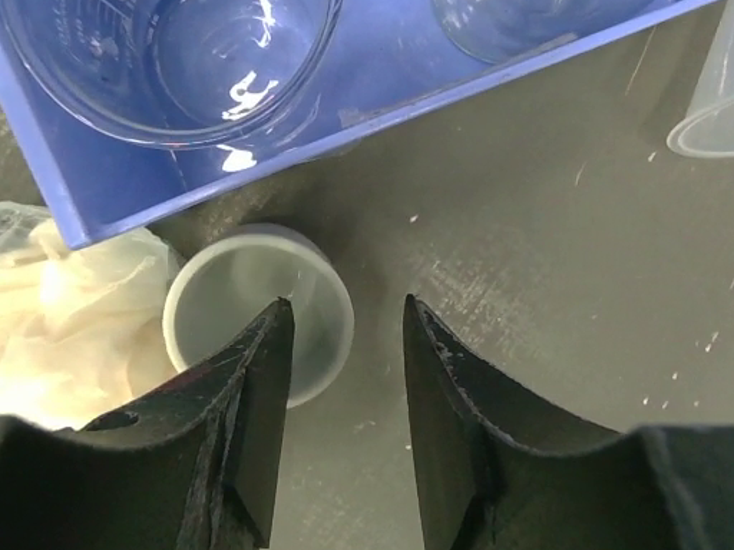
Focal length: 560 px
> I need the approach-axis distance from the fingertips to the blue three-compartment tray at (392, 69). Reply in plain English.
Measured along the approach axis, the fingertips are short of the blue three-compartment tray at (392, 69) by 6.4 cm.
> What lateral offset separates the blue three-compartment tray at (392, 69) from the gripper's fingertips? Reply in plain English.
The off-center distance of the blue three-compartment tray at (392, 69) from the gripper centerline is 1.3 cm to the right.
